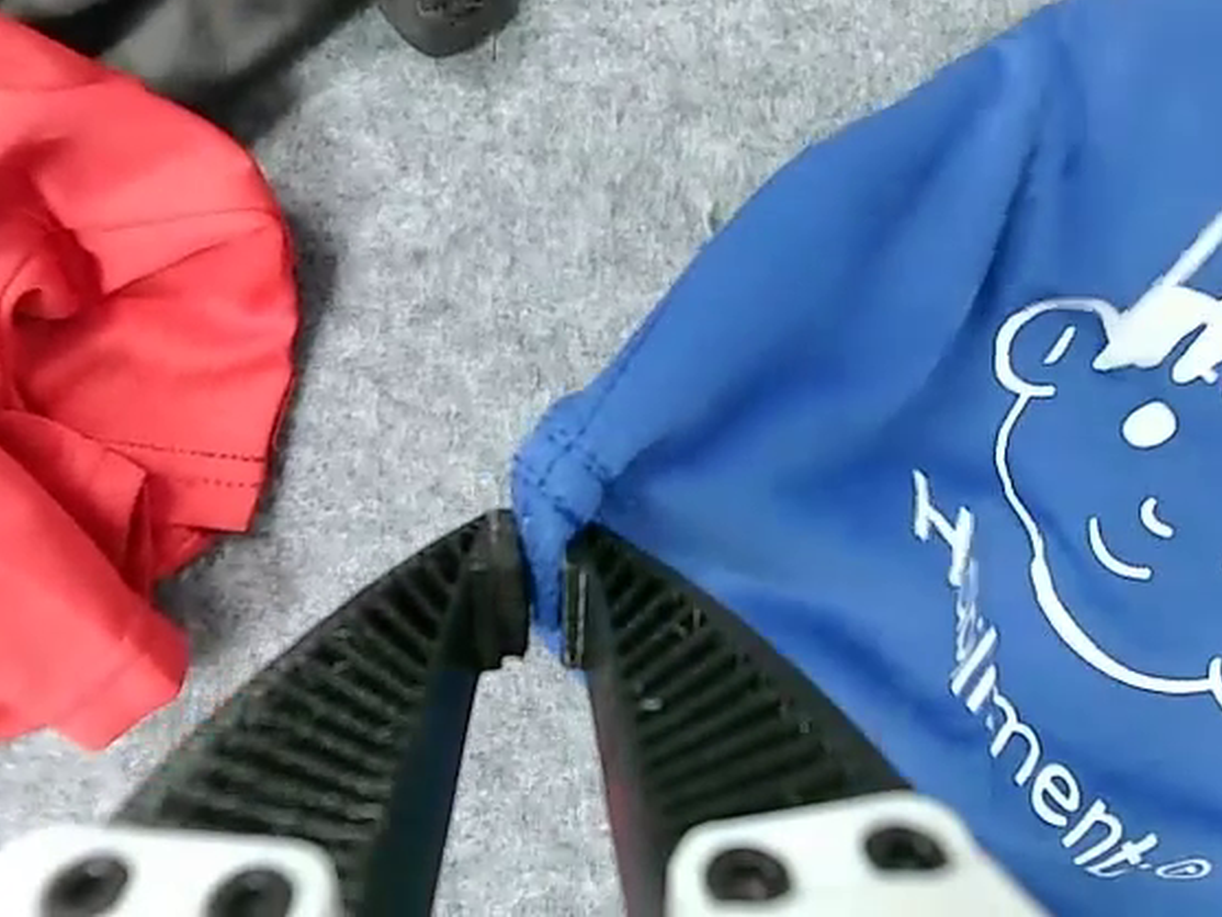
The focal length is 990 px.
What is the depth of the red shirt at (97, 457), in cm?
21.4
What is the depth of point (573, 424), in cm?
14.0
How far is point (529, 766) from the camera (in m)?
0.249
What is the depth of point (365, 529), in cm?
24.9
